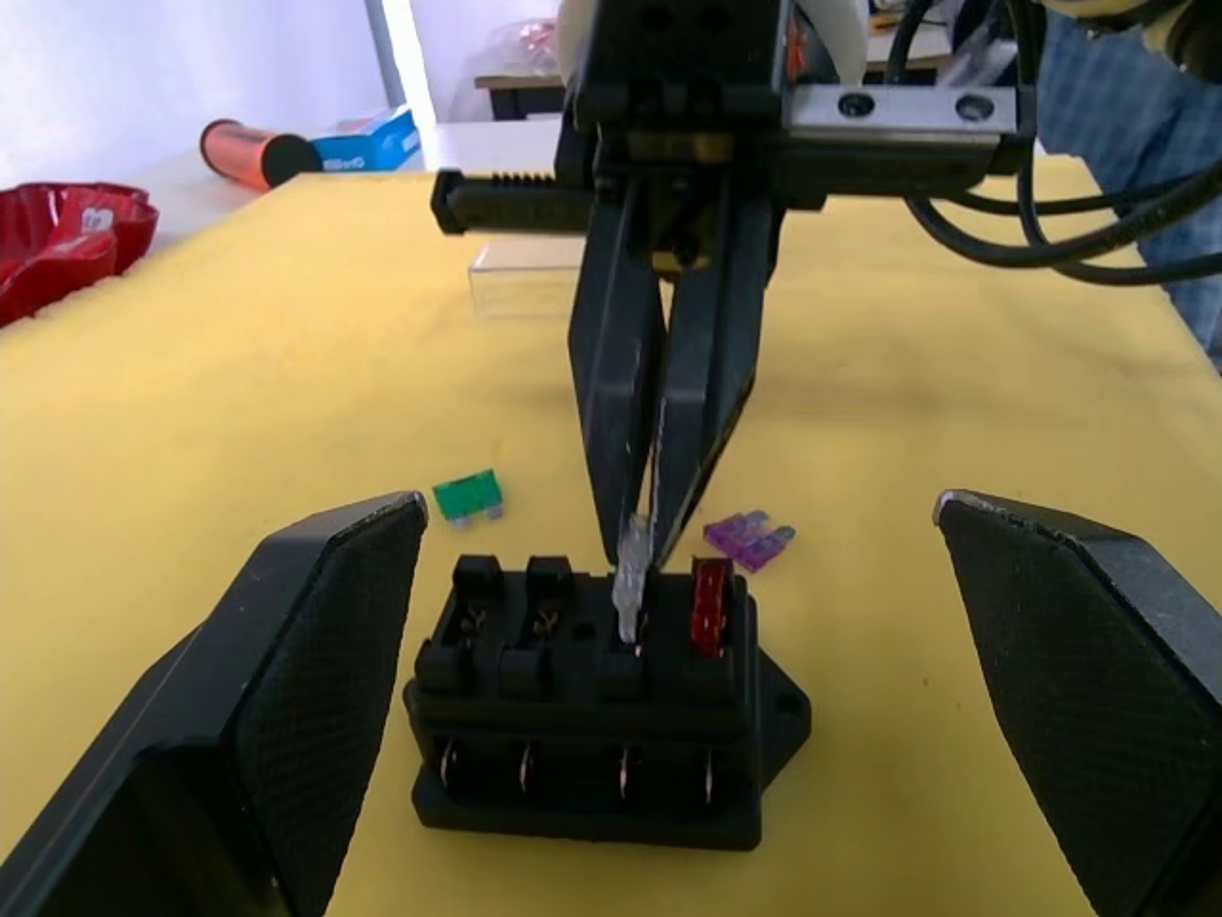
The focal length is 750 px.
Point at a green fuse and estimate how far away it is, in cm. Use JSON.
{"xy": [468, 499], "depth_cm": 21.6}
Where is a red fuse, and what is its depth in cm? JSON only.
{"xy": [711, 604], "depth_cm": 13.2}
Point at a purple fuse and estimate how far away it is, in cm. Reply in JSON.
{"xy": [747, 541], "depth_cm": 18.9}
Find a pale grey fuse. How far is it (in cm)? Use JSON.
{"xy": [631, 566], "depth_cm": 12.9}
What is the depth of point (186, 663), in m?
0.062
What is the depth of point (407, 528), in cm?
9.5
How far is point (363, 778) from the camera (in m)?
0.079
